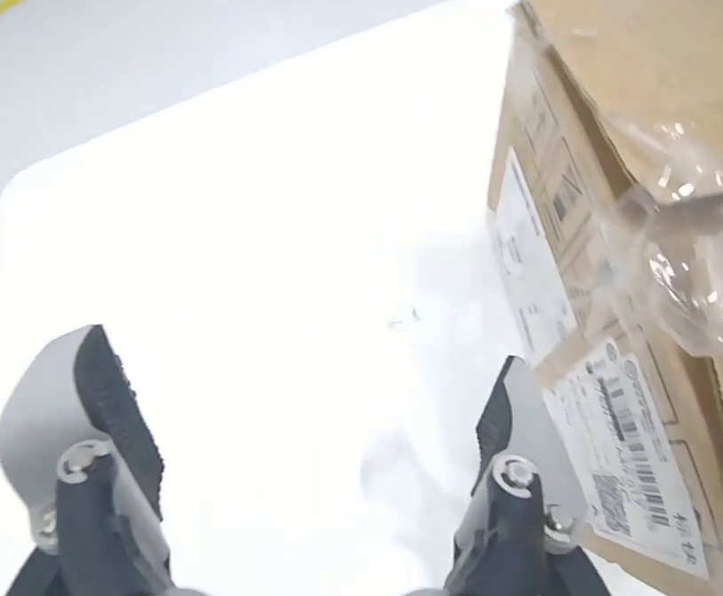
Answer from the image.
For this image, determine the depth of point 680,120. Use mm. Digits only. 146
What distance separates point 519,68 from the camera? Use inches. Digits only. 8.0
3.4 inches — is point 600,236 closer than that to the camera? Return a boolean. false
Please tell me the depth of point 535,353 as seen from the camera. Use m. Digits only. 0.273
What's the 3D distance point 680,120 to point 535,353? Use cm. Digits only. 15.6
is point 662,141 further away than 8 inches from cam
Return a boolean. false
